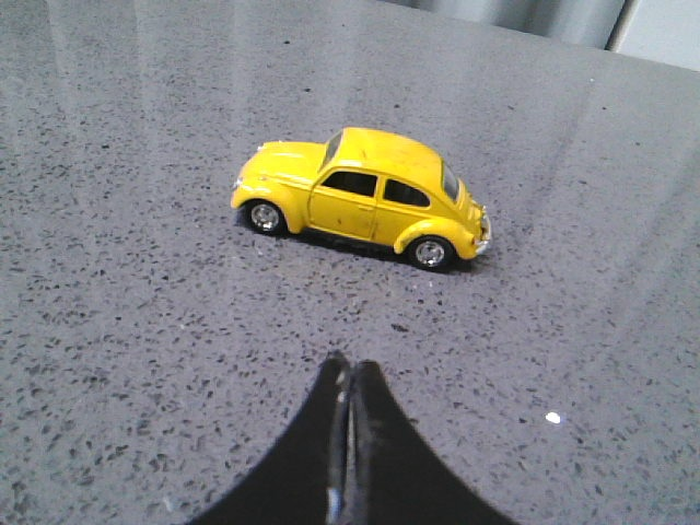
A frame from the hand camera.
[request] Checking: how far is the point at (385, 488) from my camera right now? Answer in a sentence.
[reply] The depth of the point at (385, 488) is 6.9 centimetres.
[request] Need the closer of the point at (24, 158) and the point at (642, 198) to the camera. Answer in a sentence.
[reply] Between the point at (642, 198) and the point at (24, 158), the nearer to the camera turns out to be the point at (24, 158).
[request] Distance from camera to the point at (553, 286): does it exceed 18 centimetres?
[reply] Yes.
